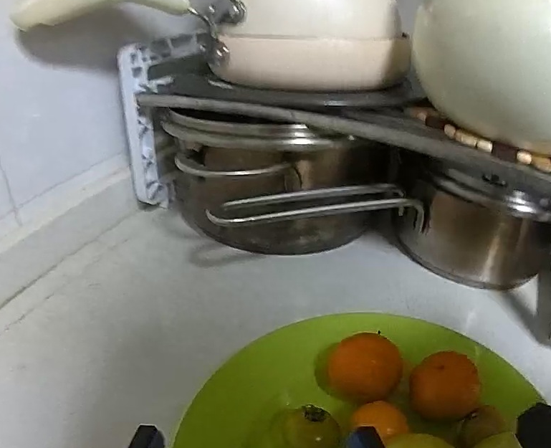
- the white ceramic pot at column 519, row 52 z distance from camera: 20.9 cm
- the orange at column 365, row 366 z distance from camera: 22.1 cm
- pixel column 289, row 169 z distance from camera: 31.3 cm
- pixel column 137, row 413 z distance from camera: 22.7 cm
- pixel column 295, row 220 z distance from camera: 34.3 cm
- pixel column 448, row 26 z distance from camera: 23.4 cm
- farthest of pixel column 424, row 201 and pixel column 24, row 396: pixel column 424, row 201
- estimated 3D distance, the orange at column 365, row 366 to the white ceramic pot at column 519, row 52: 19.8 cm
